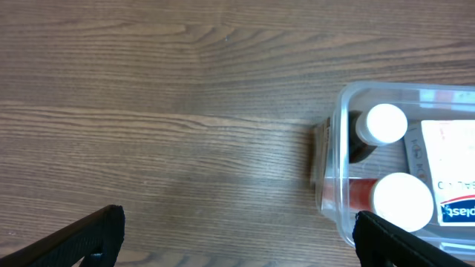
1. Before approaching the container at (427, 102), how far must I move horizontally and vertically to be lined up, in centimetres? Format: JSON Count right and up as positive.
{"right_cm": 17.3, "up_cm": 0.2}
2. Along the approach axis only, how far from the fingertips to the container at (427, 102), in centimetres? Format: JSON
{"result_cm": 13.8}
